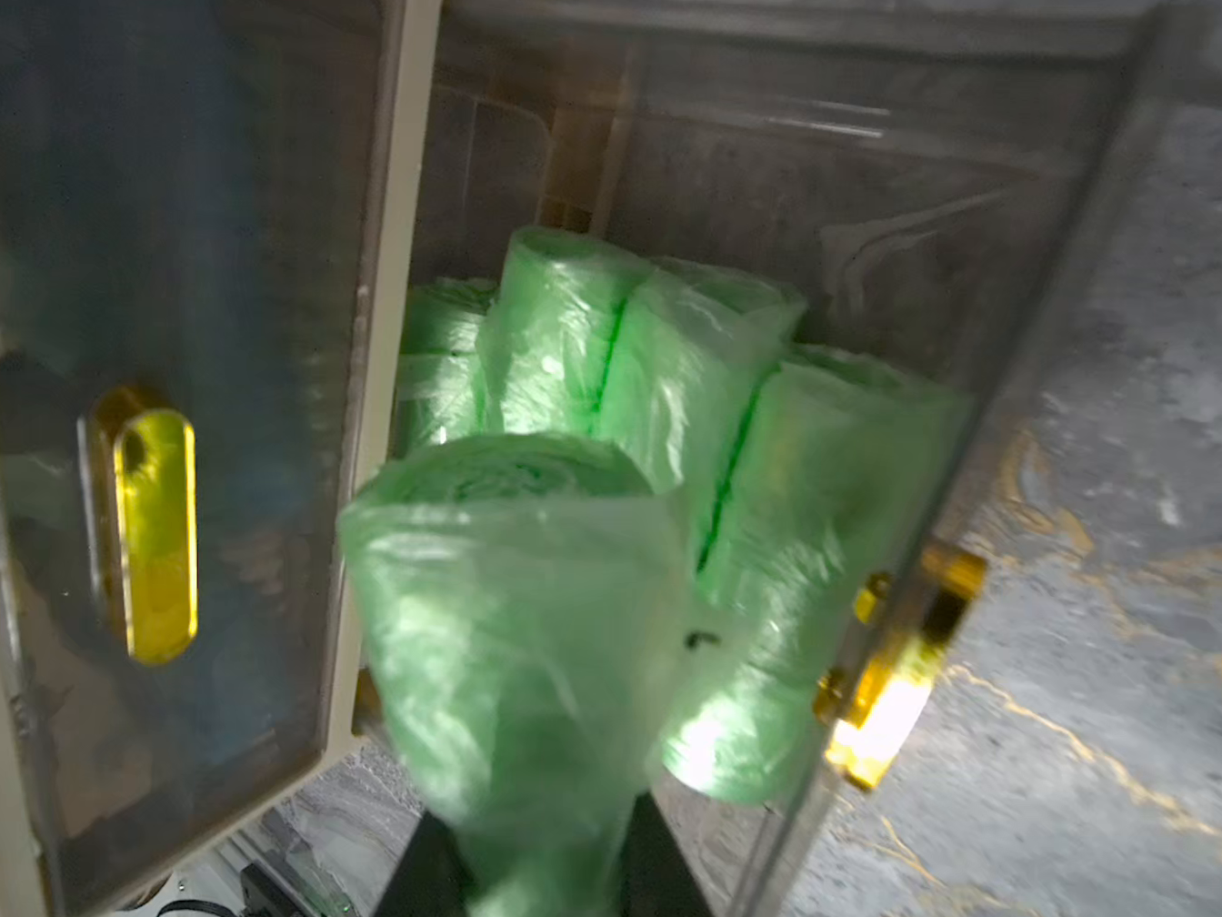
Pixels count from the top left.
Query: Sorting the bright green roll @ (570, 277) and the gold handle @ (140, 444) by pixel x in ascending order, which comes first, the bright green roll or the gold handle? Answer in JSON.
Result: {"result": "the gold handle"}
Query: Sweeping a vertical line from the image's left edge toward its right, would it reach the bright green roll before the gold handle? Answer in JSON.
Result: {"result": "no"}
